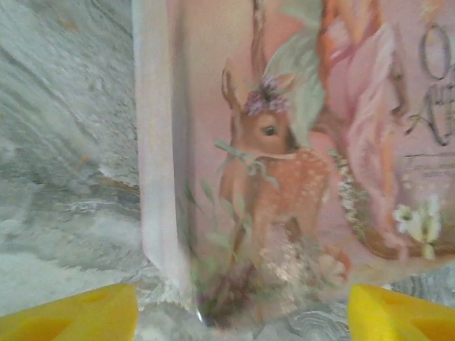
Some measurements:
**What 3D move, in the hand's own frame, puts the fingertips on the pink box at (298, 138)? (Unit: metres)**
It's 0.020 metres right, 0.039 metres up and 0.040 metres forward.

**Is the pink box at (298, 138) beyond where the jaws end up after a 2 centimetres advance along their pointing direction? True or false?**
true

